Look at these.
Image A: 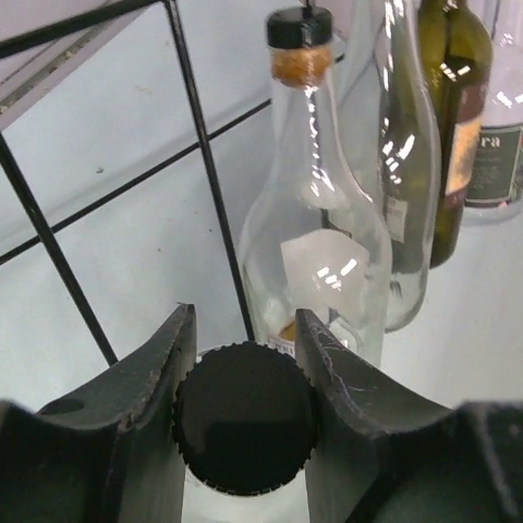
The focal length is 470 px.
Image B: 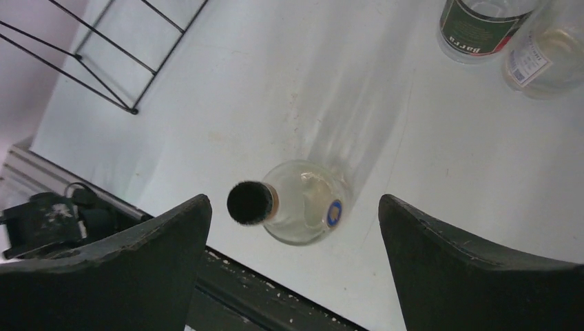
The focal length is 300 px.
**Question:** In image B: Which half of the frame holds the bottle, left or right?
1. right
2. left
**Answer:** 1

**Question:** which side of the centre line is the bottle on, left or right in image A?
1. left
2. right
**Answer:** 2

